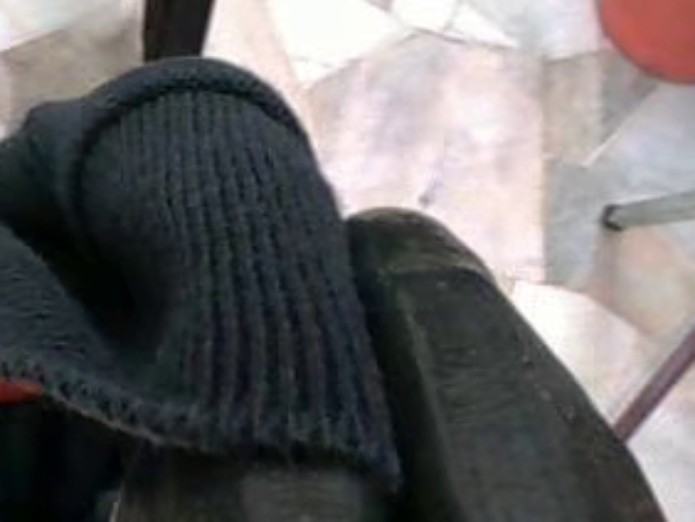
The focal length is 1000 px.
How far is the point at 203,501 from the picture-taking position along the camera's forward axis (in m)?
0.06

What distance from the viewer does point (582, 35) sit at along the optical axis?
128.0 cm

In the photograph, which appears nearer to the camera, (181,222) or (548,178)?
(181,222)

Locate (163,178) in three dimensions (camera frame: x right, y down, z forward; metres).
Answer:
(-0.014, -0.006, 0.076)

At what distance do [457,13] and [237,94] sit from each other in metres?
1.18

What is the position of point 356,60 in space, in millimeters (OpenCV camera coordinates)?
(7, -217, 1127)

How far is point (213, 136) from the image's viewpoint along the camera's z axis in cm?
7.9

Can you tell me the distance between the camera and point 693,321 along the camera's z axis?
781 millimetres

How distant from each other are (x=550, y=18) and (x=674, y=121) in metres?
0.20

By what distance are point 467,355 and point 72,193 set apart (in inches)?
1.47

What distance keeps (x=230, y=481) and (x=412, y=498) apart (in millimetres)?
11

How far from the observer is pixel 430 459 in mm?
60

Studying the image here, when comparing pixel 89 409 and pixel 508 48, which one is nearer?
pixel 89 409

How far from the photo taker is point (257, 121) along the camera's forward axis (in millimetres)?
83

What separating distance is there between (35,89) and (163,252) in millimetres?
946

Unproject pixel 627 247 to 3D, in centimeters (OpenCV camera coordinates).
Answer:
(30.5, -1.2, 112.9)

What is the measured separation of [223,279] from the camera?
0.220 ft

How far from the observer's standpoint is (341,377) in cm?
6.3

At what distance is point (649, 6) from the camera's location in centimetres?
122.6

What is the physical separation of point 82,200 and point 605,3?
1.29 m
